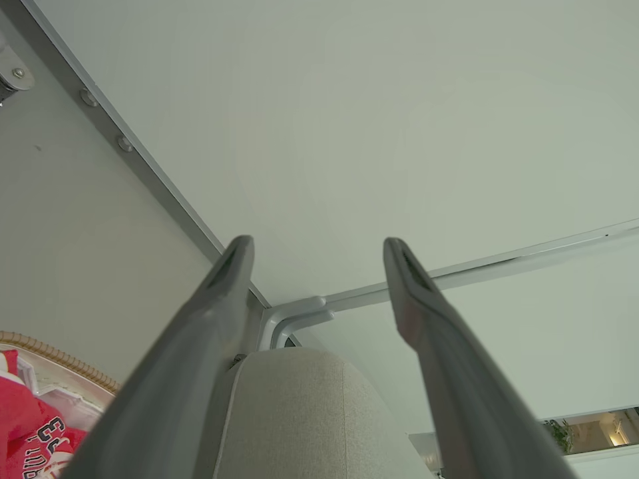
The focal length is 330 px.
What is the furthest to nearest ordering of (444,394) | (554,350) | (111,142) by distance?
(554,350) > (111,142) > (444,394)

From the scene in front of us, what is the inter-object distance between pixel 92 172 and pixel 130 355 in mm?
359

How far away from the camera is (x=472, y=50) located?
1.728 feet

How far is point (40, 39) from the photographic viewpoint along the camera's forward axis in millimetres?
556

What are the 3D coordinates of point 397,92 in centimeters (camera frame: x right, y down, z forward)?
(13.7, -25.8, 57.4)

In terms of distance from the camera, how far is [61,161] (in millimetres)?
551

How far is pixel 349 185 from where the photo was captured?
687 mm

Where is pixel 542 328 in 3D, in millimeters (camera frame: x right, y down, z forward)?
(642, 256, 919)

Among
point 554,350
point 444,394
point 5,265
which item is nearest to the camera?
point 444,394

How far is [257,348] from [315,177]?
49.9 cm

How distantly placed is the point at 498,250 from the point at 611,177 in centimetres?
25.7

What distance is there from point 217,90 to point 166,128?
13.1cm

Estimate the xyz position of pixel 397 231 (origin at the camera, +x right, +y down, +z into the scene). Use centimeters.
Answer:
(17.8, -1.8, 74.9)

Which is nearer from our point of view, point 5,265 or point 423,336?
point 423,336

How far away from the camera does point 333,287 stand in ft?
2.86

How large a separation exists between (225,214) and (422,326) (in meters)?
0.70

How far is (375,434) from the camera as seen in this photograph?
1.959 ft

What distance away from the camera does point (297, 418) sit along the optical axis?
54.5 cm

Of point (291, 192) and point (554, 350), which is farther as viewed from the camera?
point (554, 350)

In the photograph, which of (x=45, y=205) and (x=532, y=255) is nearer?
(x=45, y=205)

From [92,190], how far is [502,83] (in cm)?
76.4

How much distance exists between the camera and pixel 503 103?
0.57 meters

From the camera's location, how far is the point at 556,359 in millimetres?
1005
